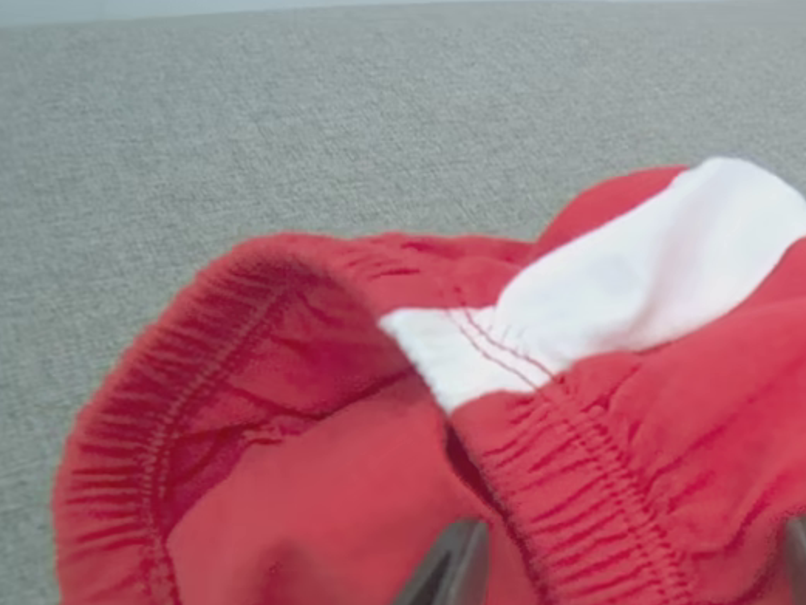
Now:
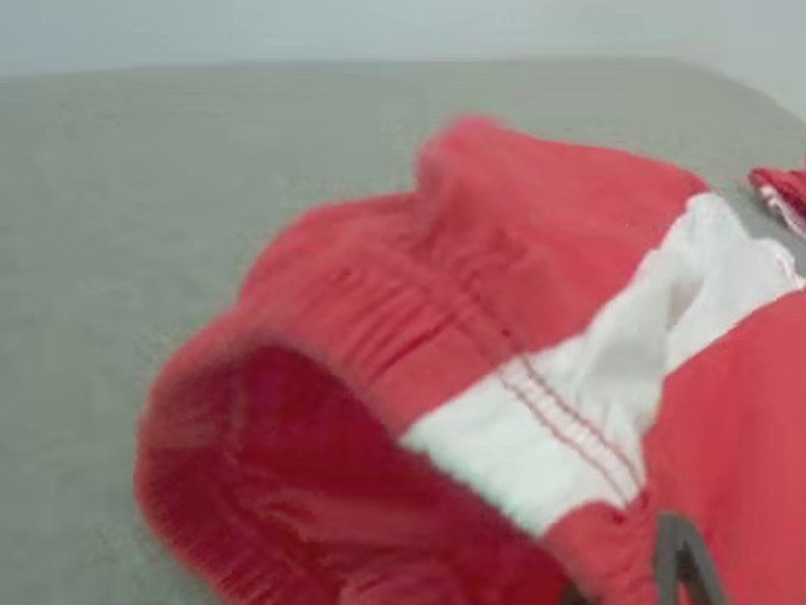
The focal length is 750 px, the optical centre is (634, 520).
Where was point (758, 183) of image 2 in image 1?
out of view
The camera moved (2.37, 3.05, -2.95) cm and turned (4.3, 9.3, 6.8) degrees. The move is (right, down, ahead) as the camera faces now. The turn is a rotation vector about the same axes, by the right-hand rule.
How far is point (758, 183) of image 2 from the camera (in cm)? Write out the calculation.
Match in image 1: out of view, so can't triangulate
Depth ~ 38.1 cm
